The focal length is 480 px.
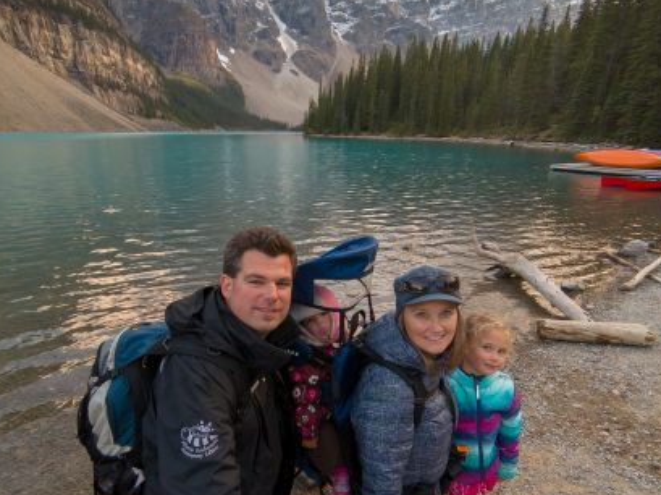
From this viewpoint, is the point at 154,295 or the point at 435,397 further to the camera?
the point at 154,295

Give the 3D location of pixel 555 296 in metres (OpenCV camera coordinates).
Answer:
(5.98, 1.44, 13.40)

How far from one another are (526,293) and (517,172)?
3721 cm

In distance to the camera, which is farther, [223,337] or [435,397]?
[435,397]

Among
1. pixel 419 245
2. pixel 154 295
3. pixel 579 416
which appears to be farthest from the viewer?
pixel 419 245

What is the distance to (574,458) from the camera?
6783 millimetres

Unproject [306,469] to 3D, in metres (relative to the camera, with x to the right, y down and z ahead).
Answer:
(-0.18, 1.63, 3.33)

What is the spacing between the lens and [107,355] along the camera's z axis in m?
2.85

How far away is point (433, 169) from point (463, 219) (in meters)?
27.1

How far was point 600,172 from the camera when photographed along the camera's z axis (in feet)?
133

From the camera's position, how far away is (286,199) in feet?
114

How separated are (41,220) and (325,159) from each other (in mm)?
47955

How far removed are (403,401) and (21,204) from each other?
33020 mm

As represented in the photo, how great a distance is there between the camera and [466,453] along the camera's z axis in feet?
12.4

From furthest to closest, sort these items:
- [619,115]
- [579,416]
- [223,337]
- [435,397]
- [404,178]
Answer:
1. [619,115]
2. [404,178]
3. [579,416]
4. [435,397]
5. [223,337]

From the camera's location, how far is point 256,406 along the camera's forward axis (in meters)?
2.72

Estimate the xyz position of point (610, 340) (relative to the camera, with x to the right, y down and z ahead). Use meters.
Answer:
(6.09, 2.13, 10.92)

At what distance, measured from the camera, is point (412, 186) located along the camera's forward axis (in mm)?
41546

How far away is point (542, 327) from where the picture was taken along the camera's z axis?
11421mm

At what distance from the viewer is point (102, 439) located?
8.75 feet

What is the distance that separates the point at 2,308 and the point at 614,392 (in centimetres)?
1494

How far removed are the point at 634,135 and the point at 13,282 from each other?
7120cm

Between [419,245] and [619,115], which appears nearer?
[419,245]
